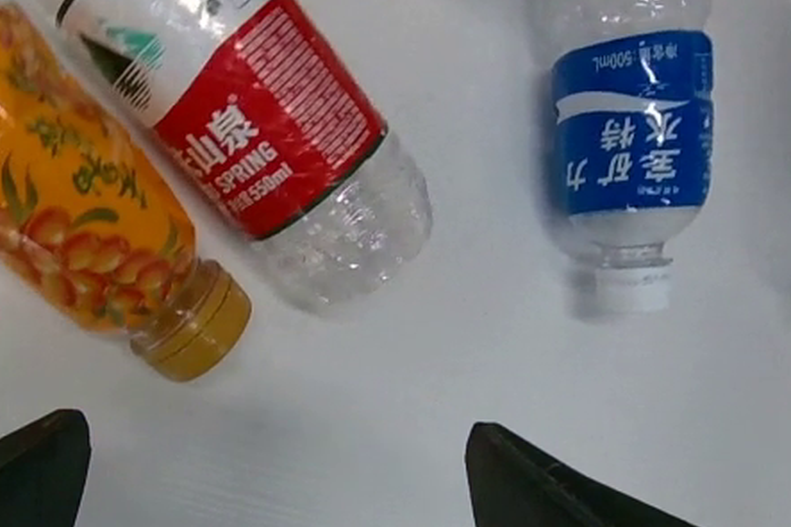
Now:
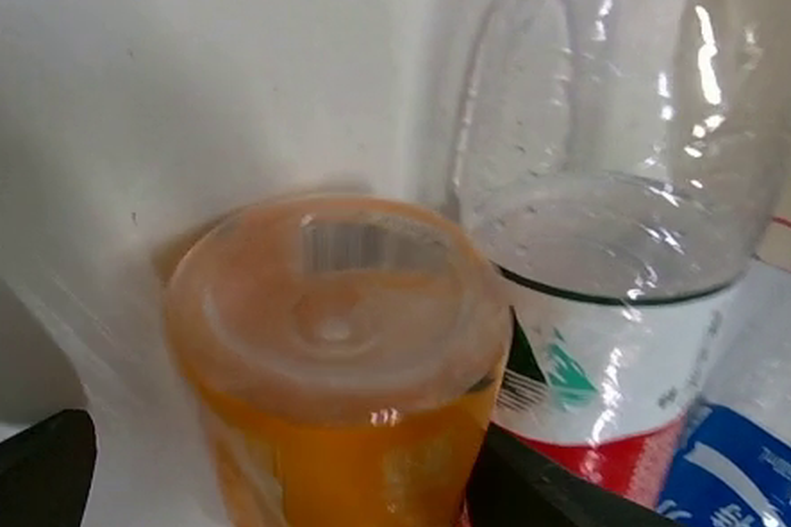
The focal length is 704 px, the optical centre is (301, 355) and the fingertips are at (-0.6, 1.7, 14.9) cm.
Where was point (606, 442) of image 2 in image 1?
[205, 62]
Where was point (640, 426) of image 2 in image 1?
[213, 35]
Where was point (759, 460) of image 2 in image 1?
[597, 70]
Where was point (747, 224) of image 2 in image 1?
out of view
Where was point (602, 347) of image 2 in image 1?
out of view
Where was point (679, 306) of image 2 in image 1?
out of view
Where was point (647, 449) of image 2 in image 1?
[241, 49]
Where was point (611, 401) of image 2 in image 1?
[174, 31]
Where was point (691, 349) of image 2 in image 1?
out of view
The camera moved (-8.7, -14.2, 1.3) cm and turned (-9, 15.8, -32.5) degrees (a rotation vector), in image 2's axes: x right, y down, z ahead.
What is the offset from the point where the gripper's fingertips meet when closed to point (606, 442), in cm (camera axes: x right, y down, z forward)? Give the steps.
Same point in image 1: (205, 62)
Lens distortion: small
With the camera's turn undone = (205, 62) rotated by (9, -15.8, 32.5) degrees = (225, -154)
Parallax in y = -154 - 442 = -596 px
Pixels from centre = -154 - 355 = -509 px
Depth = (focal length * move down - pixels from centre * move ahead) / parallax = (704 * (-14.2) - (-509) * 1.3) / (-596) = (-9996.8 - (-661.7)) / (-596) = -9335.1 / (-596) = 15.7 cm
Right of the camera = (x - centre x) * depth / focal length = (606 - 301) * 15.7 / 704 = 6.8 cm
Down from the camera = (y - centre y) * depth / focal length = (442 - 355) * 15.7 / 704 = 1.9 cm
Offset = (right, down, depth) - fingertips = (6.8, 1.9, 15.7) - (-0.6, 1.7, 14.9) = (7.4, 0.2, 0.8) cm
Between the fingers? no
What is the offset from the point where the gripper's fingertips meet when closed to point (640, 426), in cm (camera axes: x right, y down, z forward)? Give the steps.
Same point in image 1: (213, 35)
Lens distortion: small
With the camera's turn undone = (213, 35) rotated by (9, -15.8, 32.5) degrees = (249, -175)
Parallax in y = -175 - 426 = -601 px
Pixels from centre = -175 - 355 = -530 px
Depth = (focal length * move down - pixels from centre * move ahead) / parallax = (704 * (-14.2) - (-530) * 1.3) / (-601) = (-9996.8 - (-689)) / (-601) = -9307.8 / (-601) = 15.5 cm
Right of the camera = (x - centre x) * depth / focal length = (640 - 301) * 15.5 / 704 = 7.5 cm
Down from the camera = (y - centre y) * depth / focal length = (426 - 355) * 15.5 / 704 = 1.6 cm
Offset = (right, down, depth) - fingertips = (7.5, 1.6, 15.5) - (-0.6, 1.7, 14.9) = (8.1, -0.1, 0.6) cm
Between the fingers? no
